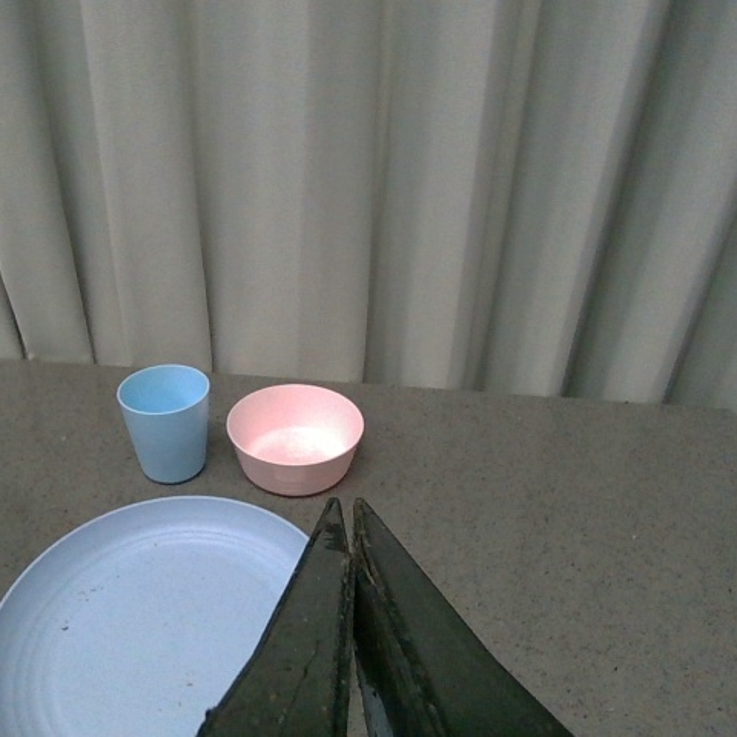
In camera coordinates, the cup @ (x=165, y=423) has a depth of 48.7 centimeters.
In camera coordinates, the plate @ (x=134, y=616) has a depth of 41.3 centimeters.
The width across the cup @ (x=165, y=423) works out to 6.8 centimeters.
